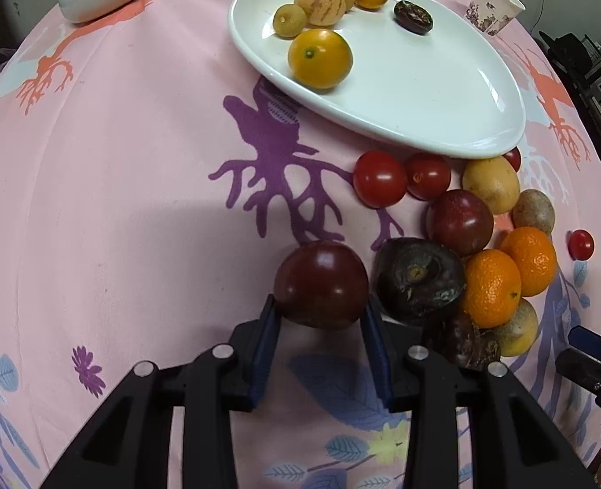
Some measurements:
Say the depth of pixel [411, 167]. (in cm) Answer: I'd say 13.9 cm.
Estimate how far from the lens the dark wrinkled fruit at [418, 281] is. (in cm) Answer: Estimated at 11.5 cm.
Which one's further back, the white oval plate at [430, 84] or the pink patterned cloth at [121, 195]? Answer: The white oval plate sits farther back.
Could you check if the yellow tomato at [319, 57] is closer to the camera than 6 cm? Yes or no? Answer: no
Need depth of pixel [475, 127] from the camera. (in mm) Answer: It's roughly 163 mm from the lens.
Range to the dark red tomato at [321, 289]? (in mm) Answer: Looks like 102 mm.
